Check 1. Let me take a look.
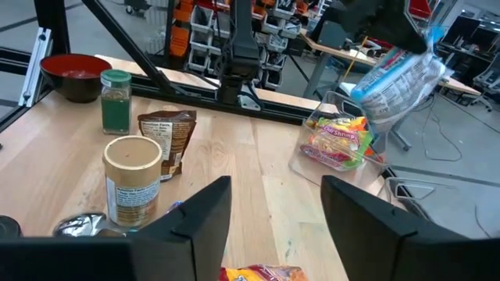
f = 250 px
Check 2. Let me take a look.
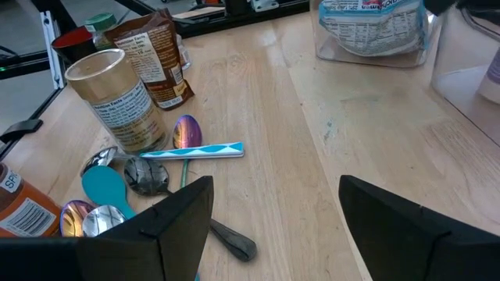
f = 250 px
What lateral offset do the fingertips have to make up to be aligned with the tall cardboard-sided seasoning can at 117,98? 14.1 cm to the left
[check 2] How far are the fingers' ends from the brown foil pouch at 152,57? 27.4 cm
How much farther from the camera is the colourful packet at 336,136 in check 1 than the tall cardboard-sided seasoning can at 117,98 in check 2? 22.7 cm
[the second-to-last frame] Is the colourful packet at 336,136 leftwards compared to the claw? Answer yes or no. no
